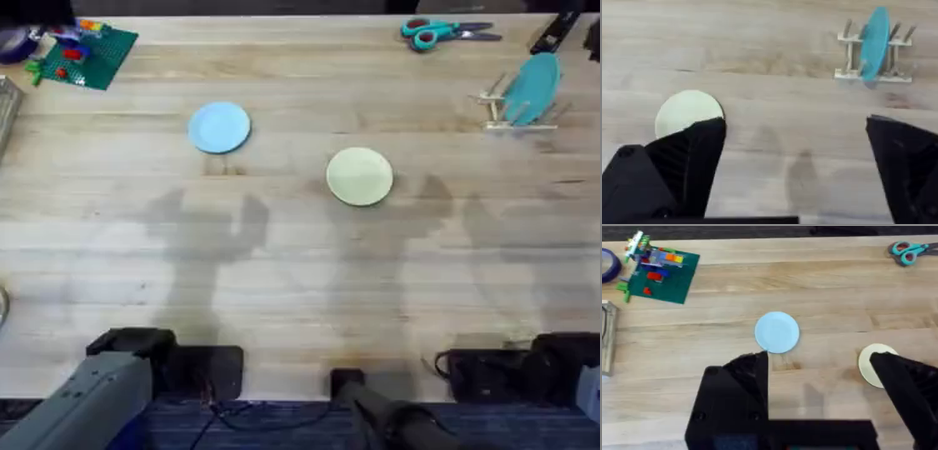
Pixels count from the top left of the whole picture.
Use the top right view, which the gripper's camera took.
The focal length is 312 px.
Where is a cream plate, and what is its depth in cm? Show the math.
Location: (684, 110)
Opposite edges: (655, 119), (716, 100)
Apparent size = sqrt((716 - 655)**2 + (119 - 100)**2) = 64 px
Real size ~ 10.8 cm
Distance = focal length * real size / apparent size = 312 * 10.8 / 64 = 52.7 cm
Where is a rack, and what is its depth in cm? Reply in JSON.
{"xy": [850, 57], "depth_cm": 53.2}
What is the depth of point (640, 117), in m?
0.531
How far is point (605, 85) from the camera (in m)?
0.549
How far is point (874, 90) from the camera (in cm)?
52.6
